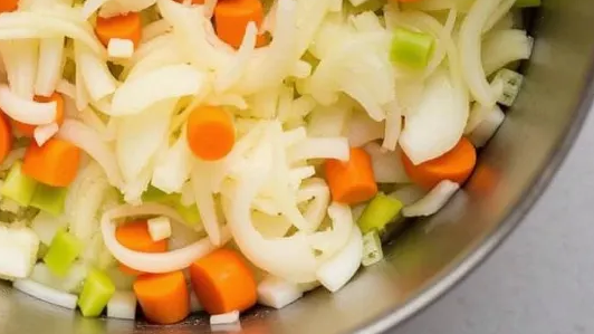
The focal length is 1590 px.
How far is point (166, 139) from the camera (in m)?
0.509
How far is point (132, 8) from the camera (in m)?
0.514
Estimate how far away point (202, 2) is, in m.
0.521
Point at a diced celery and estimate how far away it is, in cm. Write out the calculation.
Position in the image: (95, 293)
Edge pixels: (87, 315), (102, 272)
Apparent size = √((102 − 87)² + (315 − 272)²) = 46 px
Real size ≈ 1.5 cm
Depth = focal length × real size / apparent size = 1590 × 1.5 / 46 = 51.8 cm
